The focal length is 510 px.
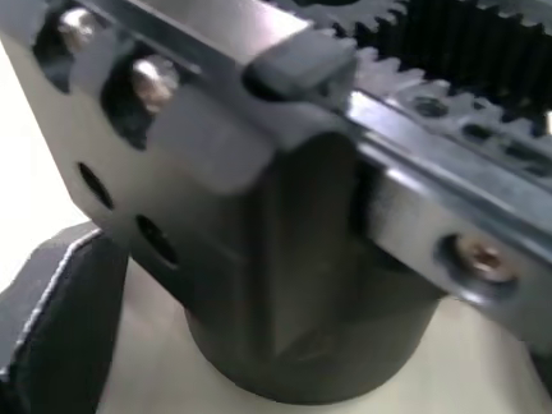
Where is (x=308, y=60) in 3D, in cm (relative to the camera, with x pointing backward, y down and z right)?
(-4.4, -1.3, 0.3)

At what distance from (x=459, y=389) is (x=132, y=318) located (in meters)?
0.060

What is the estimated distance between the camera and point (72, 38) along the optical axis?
56 mm

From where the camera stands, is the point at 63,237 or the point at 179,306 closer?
the point at 63,237

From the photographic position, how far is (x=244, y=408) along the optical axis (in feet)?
0.279

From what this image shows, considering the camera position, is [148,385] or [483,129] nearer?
[483,129]

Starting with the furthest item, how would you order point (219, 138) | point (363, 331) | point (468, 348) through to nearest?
1. point (468, 348)
2. point (363, 331)
3. point (219, 138)

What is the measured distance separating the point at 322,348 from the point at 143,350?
3.8cm

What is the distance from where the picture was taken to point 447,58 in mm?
62

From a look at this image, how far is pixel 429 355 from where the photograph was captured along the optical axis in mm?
92

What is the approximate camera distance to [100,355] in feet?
0.272

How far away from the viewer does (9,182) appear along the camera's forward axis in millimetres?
116

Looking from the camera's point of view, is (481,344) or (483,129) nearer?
(483,129)

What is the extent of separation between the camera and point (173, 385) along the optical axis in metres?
0.087

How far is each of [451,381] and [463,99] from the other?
5.8cm

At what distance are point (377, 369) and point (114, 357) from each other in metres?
0.046

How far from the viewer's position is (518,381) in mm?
88

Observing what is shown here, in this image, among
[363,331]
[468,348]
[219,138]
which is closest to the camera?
[219,138]

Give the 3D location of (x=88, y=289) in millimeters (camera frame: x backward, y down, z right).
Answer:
(-76, 12, -28)

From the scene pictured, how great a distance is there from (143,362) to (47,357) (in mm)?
28

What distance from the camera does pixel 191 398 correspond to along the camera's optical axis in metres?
0.086

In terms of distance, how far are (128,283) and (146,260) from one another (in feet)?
0.144

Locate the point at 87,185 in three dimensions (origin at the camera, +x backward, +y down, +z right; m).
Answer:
(-0.059, -0.003, -0.022)
